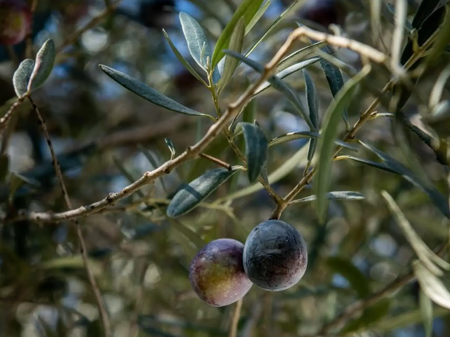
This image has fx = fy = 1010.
[INFO] the sunlit leaf at (x=195, y=40) camera distance: 32.8cm
[INFO] depth of the thin twig at (x=215, y=125): 27.9cm
[INFO] the dark purple olive at (x=274, y=256) depth from viewpoint: 29.3cm
[INFO] more distant: the narrow green leaf at (x=328, y=140) or point (x=200, y=269): point (x=200, y=269)
